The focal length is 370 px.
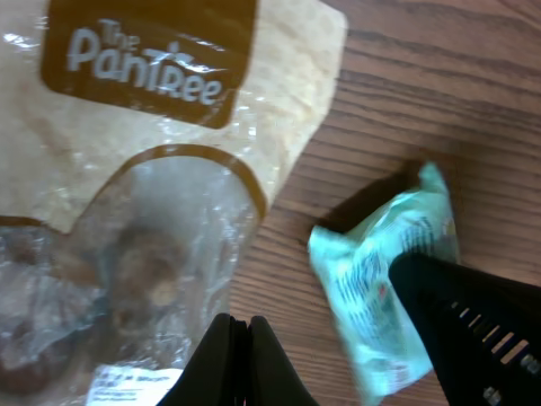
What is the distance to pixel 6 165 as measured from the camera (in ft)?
0.372

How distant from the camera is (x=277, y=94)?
0.148 metres

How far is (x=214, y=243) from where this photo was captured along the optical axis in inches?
5.92

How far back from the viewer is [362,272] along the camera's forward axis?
175mm

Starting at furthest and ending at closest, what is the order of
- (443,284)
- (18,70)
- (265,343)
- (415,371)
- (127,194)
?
(415,371), (443,284), (127,194), (18,70), (265,343)

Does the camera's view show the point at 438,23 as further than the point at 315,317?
No

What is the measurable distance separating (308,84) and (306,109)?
0.011m

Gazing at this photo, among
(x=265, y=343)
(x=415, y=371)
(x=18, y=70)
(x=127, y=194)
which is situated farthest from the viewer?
(x=415, y=371)

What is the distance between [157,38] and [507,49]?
6.80 inches

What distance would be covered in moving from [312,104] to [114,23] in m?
0.083

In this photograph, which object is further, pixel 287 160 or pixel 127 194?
pixel 287 160

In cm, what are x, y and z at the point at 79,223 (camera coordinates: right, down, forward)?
(-7.1, 0.8, 12.9)

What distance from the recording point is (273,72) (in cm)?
14.4

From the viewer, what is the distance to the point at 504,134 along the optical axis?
0.208m

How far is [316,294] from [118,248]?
0.114 m

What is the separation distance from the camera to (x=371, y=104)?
7.10 inches

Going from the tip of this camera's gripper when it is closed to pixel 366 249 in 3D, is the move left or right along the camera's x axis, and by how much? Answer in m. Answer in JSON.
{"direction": "right", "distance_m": 0.053}

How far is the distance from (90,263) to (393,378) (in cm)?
16.4

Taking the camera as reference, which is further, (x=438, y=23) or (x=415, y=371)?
(x=415, y=371)

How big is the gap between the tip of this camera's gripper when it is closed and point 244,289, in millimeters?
99

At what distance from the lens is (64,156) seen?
0.400ft

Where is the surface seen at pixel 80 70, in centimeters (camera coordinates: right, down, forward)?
(-6.3, -4.4, 11.7)

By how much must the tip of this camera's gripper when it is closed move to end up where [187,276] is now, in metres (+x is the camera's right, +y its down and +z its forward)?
(-0.025, -0.004, 0.054)

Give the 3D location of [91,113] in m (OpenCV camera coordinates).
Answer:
(-0.062, -0.031, 0.122)

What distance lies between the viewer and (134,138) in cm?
13.1

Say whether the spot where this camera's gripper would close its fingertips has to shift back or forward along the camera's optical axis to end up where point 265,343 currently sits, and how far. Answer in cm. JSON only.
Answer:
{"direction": "back", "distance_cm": 1.9}

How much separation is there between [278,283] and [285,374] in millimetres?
135
